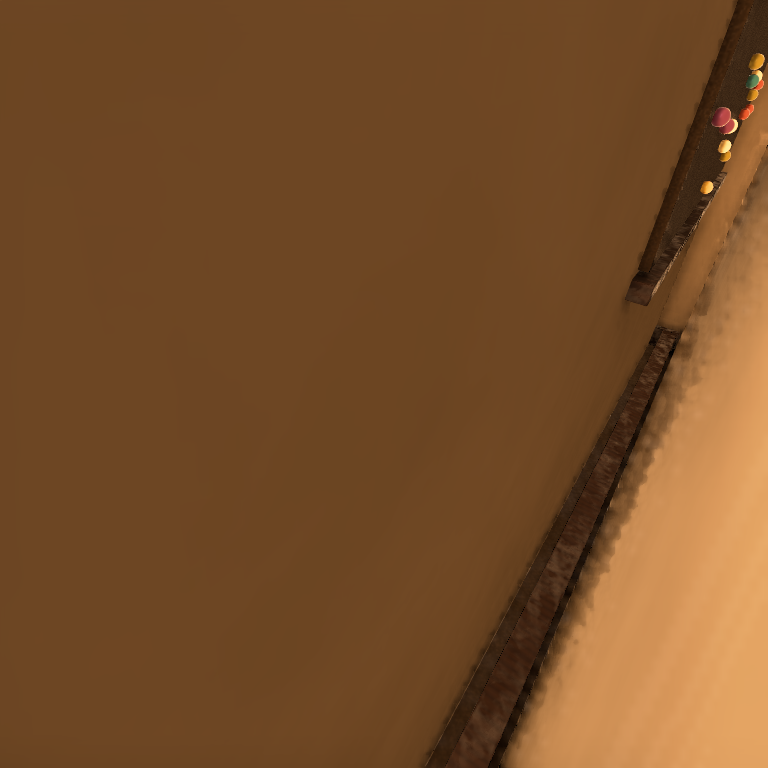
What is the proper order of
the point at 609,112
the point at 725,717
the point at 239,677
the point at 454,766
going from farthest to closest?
the point at 454,766, the point at 609,112, the point at 239,677, the point at 725,717

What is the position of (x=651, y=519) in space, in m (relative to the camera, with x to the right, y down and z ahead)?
(0.158, 0.080, 0.324)

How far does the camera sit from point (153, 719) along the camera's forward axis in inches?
7.45

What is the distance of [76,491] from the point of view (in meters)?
0.125

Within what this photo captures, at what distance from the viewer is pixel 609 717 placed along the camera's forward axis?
181 mm

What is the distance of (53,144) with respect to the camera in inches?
3.70

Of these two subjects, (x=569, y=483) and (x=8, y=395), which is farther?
(x=569, y=483)

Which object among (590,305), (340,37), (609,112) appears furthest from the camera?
(590,305)

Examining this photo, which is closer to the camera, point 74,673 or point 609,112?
point 74,673

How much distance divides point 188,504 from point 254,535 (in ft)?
0.147

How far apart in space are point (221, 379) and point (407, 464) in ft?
0.590

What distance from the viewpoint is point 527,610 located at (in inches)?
53.50

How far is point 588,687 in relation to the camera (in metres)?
0.269

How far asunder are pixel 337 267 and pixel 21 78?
0.339 ft

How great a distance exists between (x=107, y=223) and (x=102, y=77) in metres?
0.026

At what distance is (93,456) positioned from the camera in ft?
0.412

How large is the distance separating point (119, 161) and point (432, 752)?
1.350 metres

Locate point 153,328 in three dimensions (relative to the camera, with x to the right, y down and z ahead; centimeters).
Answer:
(-5.3, -1.3, 12.6)

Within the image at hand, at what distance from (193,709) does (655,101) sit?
0.620 meters

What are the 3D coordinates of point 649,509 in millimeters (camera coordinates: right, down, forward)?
(177, 84, 364)

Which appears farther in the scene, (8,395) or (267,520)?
(267,520)

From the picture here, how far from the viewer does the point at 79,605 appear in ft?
0.458

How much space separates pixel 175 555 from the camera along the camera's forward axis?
0.542ft
